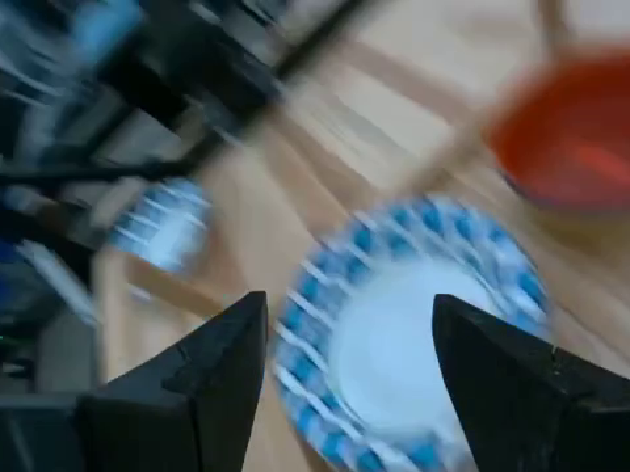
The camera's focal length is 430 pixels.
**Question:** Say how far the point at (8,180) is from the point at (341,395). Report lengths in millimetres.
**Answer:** 558 millimetres

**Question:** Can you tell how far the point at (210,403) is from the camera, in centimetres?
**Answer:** 6.5 centimetres

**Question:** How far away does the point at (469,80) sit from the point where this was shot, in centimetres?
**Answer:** 42.6 centimetres

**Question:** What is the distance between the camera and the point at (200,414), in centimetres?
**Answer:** 6.1 centimetres

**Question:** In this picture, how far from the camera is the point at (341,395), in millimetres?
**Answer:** 272 millimetres

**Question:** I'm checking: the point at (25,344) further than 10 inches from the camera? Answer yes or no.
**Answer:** yes

